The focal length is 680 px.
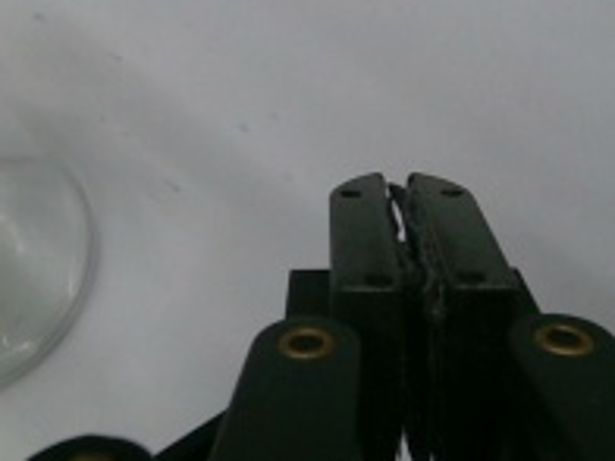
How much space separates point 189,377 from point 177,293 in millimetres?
24

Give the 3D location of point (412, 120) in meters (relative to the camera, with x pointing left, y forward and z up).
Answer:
(-0.031, 0.197, 0.032)

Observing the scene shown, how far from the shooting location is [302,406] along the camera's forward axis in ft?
0.20

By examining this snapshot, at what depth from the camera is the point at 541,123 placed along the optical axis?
0.19m

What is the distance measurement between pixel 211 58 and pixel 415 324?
157 millimetres

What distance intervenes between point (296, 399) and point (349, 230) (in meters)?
0.03

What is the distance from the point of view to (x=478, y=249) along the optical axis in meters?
0.08

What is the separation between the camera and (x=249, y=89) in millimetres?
211

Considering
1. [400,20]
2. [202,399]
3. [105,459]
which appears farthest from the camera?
[400,20]

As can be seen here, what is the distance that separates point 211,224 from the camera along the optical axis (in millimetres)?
199

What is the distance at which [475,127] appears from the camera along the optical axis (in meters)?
0.19

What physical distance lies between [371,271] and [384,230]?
0.01 metres

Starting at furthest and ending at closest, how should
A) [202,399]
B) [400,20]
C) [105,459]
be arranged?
1. [400,20]
2. [202,399]
3. [105,459]

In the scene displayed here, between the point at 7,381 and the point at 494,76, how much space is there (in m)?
0.16

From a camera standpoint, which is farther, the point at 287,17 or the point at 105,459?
the point at 287,17

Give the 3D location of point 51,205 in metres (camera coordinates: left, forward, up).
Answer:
(0.077, 0.210, 0.008)

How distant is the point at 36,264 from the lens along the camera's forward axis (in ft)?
0.67

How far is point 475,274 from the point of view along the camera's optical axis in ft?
0.26

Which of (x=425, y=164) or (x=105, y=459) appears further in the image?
(x=425, y=164)

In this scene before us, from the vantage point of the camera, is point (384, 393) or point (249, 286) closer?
point (384, 393)

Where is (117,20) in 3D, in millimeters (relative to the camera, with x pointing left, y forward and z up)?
(64, 229, 71)

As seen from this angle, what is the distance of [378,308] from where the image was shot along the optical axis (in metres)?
0.08

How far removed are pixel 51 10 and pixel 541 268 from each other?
183 mm
